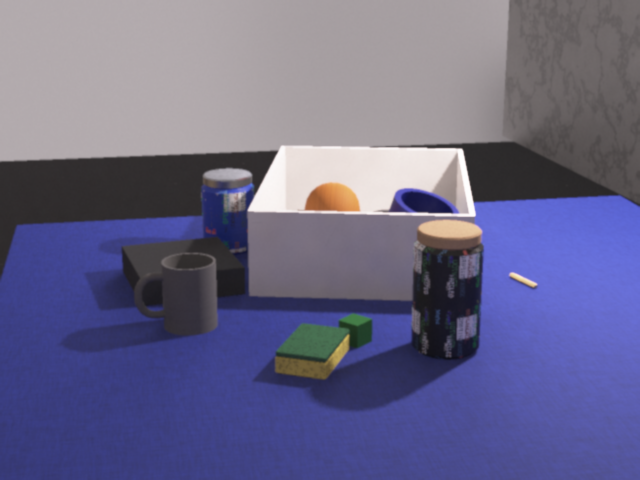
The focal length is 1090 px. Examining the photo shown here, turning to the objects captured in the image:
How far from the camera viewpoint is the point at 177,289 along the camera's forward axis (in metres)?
1.335

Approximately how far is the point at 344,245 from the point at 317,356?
10.43 inches

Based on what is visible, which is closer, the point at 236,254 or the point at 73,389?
the point at 73,389

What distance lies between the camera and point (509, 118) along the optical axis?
647.1 cm

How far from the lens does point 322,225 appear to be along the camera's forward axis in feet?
4.752

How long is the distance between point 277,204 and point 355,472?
2.506 feet

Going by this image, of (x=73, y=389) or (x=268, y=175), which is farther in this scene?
(x=268, y=175)

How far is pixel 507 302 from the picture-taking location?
1.463 meters

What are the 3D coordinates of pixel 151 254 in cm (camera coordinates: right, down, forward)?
(-23.6, 2.0, 153.3)

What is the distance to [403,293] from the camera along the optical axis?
1.468m

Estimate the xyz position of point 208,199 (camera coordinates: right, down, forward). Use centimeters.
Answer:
(-16.7, -6.1, 163.4)

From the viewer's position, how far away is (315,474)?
1026 mm

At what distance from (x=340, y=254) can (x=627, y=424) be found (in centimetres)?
47.4

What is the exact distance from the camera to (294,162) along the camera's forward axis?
1.831 m

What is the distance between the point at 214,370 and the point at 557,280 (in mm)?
552

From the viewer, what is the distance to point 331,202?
1.485m

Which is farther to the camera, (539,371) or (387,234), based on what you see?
(387,234)
